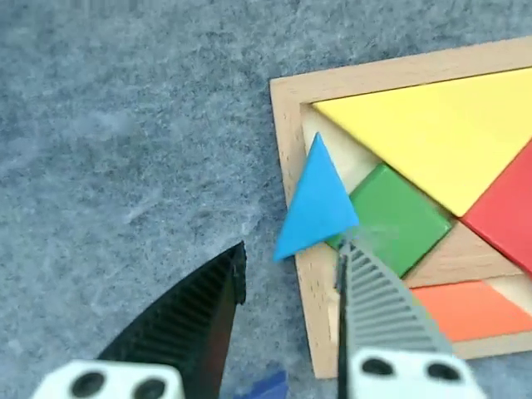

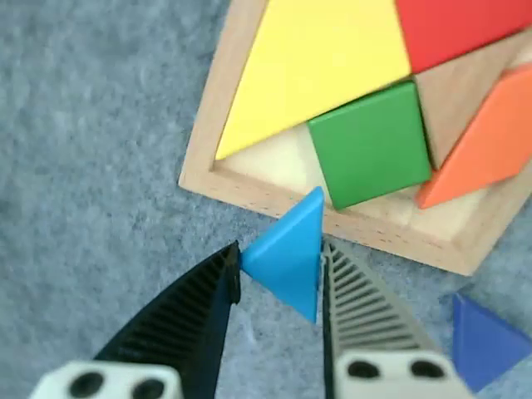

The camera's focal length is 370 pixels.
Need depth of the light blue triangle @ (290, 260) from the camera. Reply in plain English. It's about 119 mm away.
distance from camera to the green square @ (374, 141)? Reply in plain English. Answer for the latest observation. It's about 125 mm away.
